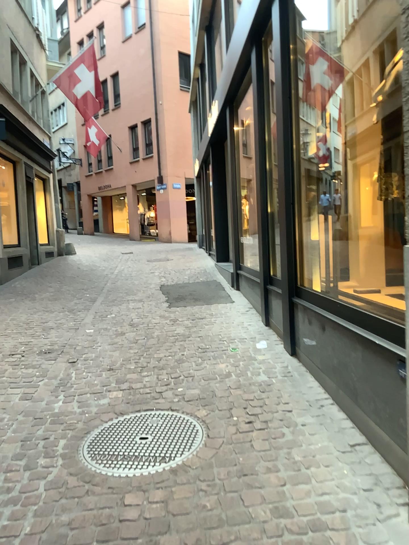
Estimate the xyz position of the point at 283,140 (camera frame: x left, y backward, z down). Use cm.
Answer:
(-66, -374, -104)

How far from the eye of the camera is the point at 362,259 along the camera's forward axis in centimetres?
383

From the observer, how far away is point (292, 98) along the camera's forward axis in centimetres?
369

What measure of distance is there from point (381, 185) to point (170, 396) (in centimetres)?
201

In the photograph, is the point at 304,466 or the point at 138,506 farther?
the point at 304,466

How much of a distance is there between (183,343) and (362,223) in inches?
77.9

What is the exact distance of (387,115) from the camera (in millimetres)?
2617

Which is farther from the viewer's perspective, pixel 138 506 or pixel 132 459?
pixel 132 459

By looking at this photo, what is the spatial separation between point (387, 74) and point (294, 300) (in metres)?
1.81

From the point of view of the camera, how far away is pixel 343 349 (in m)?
2.72

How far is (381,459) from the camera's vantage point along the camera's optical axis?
7.23 ft

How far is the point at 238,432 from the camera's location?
2.58 metres

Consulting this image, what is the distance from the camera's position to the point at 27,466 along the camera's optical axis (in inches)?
94.4

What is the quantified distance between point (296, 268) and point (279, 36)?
1.88 meters

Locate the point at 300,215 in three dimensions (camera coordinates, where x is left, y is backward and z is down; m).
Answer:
(-0.80, -3.75, -0.43)

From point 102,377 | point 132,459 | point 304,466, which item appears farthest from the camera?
point 102,377

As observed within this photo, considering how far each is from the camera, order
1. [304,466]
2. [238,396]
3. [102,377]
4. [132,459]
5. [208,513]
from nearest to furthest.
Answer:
[208,513], [304,466], [132,459], [238,396], [102,377]

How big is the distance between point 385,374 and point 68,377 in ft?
8.18

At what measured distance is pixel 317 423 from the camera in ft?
8.60

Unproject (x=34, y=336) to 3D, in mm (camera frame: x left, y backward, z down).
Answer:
(1823, -4863, 752)

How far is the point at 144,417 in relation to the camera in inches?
113

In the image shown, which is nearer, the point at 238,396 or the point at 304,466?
the point at 304,466

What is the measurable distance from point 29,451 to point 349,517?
1.72 m
